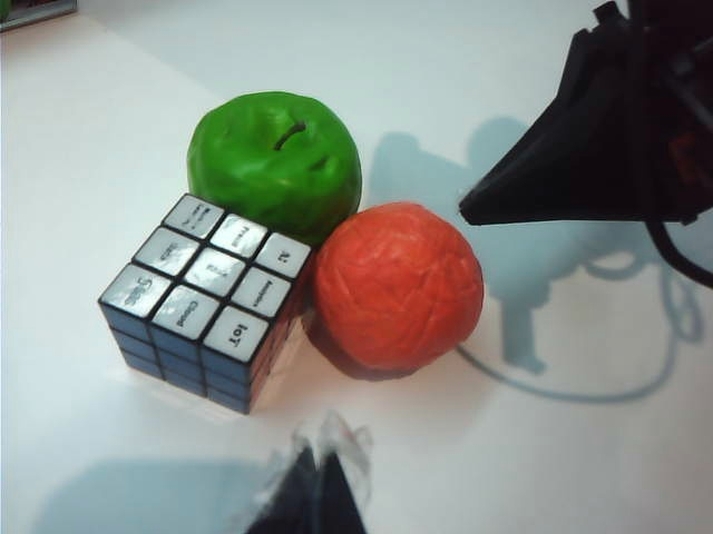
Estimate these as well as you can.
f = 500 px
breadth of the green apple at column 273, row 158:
7.5cm
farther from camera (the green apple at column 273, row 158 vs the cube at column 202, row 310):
the green apple
